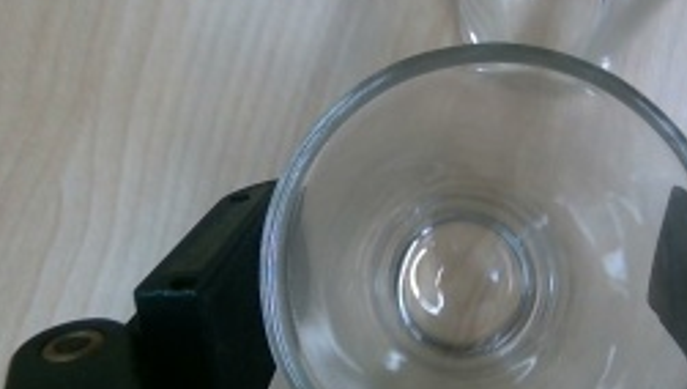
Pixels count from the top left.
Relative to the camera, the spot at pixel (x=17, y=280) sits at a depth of 212 millimeters.
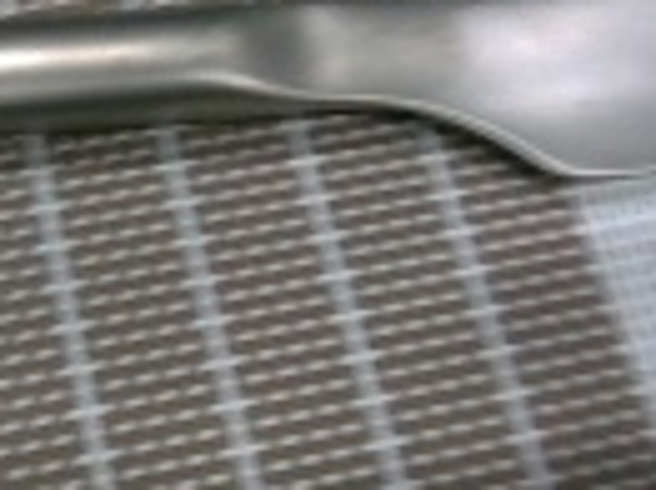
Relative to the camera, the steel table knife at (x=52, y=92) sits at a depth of 99 millimeters.
